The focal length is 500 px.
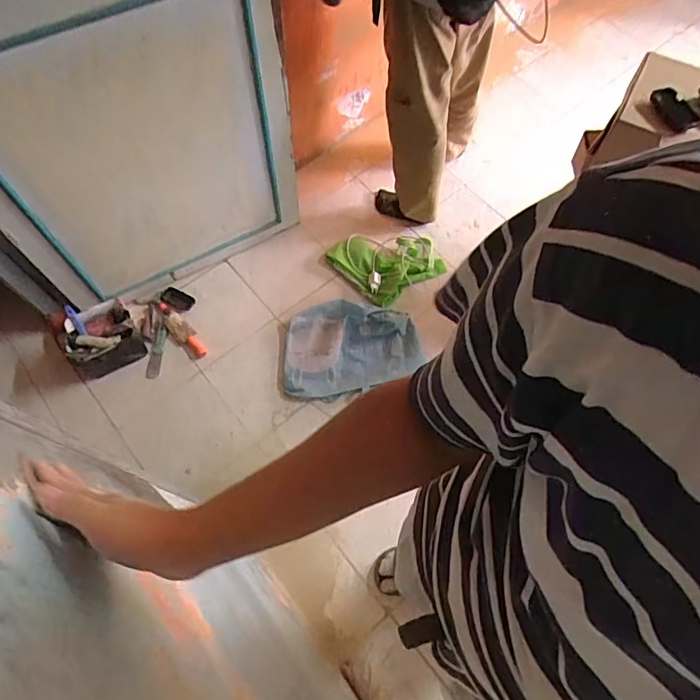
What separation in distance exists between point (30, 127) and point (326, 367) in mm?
970

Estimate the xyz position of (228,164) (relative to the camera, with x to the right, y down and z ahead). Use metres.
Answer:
(-0.364, -0.556, 1.503)

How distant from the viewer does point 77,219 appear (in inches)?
56.72

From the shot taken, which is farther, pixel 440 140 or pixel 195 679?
pixel 440 140

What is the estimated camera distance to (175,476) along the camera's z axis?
1481 mm

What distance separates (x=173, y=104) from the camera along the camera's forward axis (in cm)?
123.6

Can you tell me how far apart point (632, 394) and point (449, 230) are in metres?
1.75

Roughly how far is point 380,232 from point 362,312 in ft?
1.23

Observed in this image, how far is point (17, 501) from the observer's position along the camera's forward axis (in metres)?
0.39

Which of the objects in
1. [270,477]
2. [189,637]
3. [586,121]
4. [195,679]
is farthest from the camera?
[586,121]

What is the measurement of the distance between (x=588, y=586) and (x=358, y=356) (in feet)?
4.38

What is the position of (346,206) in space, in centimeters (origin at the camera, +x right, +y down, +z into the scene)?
(-1.2, -53.3, 185.8)

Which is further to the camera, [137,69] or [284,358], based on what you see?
[284,358]

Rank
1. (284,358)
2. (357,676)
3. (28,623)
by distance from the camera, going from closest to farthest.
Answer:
(28,623)
(357,676)
(284,358)

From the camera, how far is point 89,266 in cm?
156.4

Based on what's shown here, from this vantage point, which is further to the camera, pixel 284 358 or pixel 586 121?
pixel 586 121

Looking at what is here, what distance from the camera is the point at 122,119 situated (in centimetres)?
121.3

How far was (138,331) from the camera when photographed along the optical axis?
5.403 ft

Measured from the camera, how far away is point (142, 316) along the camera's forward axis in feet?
5.47

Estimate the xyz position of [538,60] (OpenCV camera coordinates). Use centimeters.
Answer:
(87.3, -133.8, 231.4)

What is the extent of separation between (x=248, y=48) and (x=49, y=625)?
4.087ft

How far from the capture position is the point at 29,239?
1.32 metres

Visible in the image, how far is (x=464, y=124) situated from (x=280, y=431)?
1.33 meters
